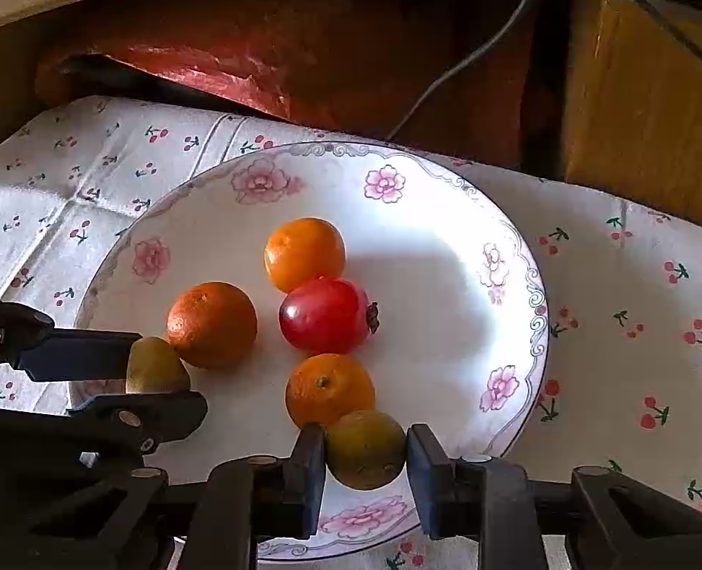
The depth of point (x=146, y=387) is 172 millimetres.
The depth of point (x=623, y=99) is 199 millimetres.
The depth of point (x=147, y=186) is 291 millimetres.
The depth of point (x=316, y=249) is 209 millimetres.
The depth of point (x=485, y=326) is 198 millimetres.
